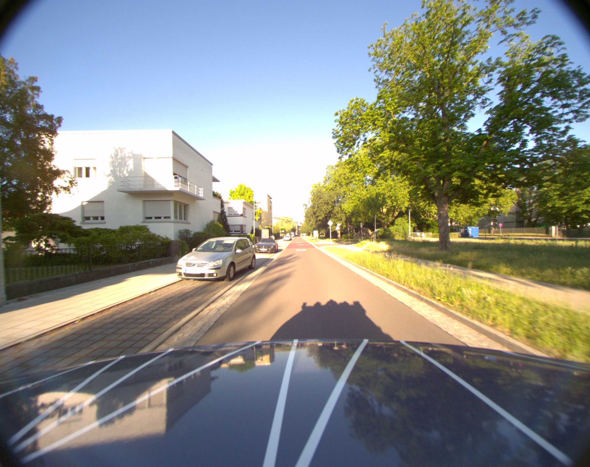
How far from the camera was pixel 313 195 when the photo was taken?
3850cm

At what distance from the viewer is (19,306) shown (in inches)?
188

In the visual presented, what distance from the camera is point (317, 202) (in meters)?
37.7

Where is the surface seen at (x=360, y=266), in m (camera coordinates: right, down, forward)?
(3.07, 1.46, 9.89)

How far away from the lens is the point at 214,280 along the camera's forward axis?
6.35 m

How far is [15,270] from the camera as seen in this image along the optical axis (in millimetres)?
8847

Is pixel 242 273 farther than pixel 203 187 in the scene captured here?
No

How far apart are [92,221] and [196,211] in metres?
7.41

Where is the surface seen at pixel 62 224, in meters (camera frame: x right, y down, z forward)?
(-10.06, -0.47, 8.92)

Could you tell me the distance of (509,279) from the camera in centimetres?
650

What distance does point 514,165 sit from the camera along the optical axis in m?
10.8

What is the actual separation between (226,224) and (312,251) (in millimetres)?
15484

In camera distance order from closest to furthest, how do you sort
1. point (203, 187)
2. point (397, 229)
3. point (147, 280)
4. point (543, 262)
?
point (147, 280)
point (543, 262)
point (203, 187)
point (397, 229)

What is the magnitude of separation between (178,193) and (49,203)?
6.46 metres

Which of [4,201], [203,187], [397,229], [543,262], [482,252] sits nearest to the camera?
[543,262]

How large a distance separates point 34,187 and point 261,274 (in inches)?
440

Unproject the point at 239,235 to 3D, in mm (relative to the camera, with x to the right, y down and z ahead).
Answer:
(-8215, -96, 30051)

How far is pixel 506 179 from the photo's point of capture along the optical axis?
41.0 feet

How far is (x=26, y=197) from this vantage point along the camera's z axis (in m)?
8.96

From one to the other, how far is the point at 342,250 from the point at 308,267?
10901 millimetres

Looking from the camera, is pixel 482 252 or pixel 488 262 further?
pixel 482 252

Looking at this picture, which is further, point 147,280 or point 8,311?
point 147,280

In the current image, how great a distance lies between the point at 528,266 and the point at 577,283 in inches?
99.3
